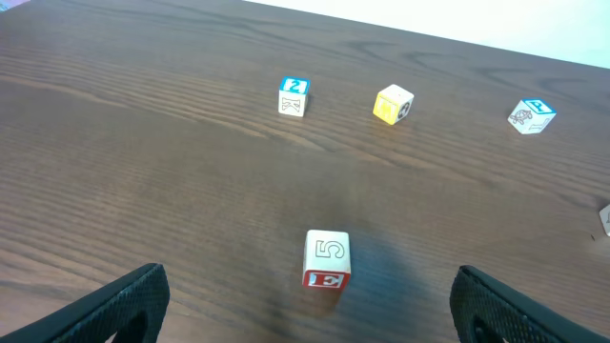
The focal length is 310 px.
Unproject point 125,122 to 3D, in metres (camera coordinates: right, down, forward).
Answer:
(-0.189, -0.051, 0.319)

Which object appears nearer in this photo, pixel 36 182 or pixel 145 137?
pixel 36 182

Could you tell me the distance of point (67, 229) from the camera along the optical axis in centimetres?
23.4

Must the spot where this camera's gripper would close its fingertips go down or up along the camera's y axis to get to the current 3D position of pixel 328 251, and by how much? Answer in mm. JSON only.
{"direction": "down", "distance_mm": 19}

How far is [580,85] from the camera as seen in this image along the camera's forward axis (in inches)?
18.50

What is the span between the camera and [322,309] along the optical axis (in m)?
0.212

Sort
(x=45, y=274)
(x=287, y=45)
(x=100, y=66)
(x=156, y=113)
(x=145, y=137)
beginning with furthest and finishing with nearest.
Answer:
(x=287, y=45) > (x=100, y=66) > (x=156, y=113) > (x=145, y=137) > (x=45, y=274)

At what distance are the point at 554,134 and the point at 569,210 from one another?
126 millimetres

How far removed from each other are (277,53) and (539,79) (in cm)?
40.1

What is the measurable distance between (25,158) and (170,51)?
0.724ft

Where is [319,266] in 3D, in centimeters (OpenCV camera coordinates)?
(0.8, 6.1, 20.1)

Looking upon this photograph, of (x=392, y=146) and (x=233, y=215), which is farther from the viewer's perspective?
(x=392, y=146)

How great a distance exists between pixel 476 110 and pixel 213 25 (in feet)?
1.336

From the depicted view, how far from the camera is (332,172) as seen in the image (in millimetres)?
298

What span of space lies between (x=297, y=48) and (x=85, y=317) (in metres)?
0.455

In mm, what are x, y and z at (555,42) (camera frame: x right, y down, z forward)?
(433, -226, 534)

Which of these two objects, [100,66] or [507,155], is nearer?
[507,155]

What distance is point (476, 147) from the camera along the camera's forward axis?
345 millimetres

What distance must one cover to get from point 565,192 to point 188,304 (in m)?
0.363

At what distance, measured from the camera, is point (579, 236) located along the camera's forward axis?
0.901ft

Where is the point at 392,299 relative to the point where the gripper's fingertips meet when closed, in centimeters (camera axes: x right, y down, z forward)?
(6.2, 5.8, 12.6)

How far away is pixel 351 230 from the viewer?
257 millimetres

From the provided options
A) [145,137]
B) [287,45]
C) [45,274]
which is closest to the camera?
[45,274]

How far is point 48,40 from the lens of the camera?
41.3cm

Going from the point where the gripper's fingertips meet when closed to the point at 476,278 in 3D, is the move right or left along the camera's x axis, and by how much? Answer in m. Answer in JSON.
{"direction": "right", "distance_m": 0.047}

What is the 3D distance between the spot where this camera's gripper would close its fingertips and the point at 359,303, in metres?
0.141

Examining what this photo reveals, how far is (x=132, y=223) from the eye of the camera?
0.242m
